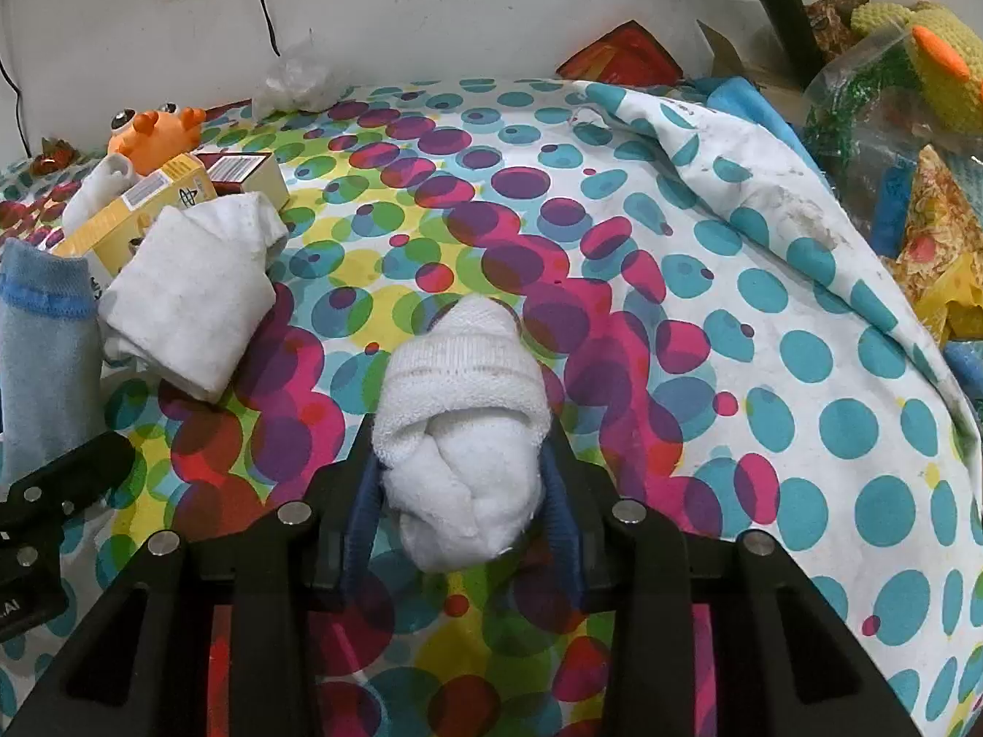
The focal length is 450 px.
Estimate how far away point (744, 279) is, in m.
0.154
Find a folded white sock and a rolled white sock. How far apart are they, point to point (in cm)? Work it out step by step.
Folded white sock: pixel (192, 292), depth: about 12.0 cm
Rolled white sock: pixel (462, 438), depth: about 9.4 cm
Difference in the image plane: about 8.8 cm
Depth difference = 12.0 - 9.4 = 2.6 cm
Straight-line distance = sqrt(difference in the image plane^2 + depth difference^2) = sqrt(8.8^2 + 2.6^2) = 9.2 cm
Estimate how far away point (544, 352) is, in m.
0.143
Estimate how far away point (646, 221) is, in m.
0.177
